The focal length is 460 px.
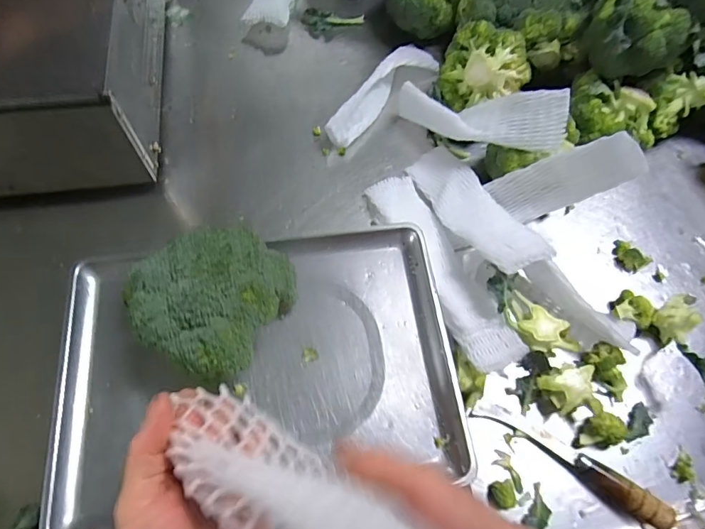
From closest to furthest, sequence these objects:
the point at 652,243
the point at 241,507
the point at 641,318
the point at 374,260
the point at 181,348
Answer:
the point at 241,507, the point at 181,348, the point at 374,260, the point at 641,318, the point at 652,243

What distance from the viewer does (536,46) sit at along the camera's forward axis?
0.643m

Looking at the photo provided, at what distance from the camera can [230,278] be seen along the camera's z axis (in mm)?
351

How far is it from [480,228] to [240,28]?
51.0 cm

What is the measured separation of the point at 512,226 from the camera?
51.8 cm

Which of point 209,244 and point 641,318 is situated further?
point 641,318

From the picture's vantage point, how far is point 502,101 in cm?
55.2

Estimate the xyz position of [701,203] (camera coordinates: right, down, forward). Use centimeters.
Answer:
(48.1, -8.4, 63.7)

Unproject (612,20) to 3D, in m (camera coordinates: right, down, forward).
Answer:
(0.304, -0.286, 0.539)

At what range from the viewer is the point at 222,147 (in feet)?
2.125

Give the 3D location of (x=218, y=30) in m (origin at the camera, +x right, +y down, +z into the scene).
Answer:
(-0.213, -0.371, 0.729)

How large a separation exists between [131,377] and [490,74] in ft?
1.774

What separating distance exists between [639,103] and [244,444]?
1.988ft

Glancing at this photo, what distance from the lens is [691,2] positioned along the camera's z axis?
0.538m

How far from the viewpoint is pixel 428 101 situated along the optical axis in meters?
0.607

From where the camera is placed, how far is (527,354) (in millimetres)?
494

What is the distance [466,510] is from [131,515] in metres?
0.179

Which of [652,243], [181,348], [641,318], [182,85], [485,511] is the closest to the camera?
[485,511]

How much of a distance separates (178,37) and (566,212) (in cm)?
63.7

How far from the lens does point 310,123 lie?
0.660m

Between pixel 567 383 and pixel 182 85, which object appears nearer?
pixel 567 383

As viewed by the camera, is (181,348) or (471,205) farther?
(471,205)

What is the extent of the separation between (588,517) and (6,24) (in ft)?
2.713
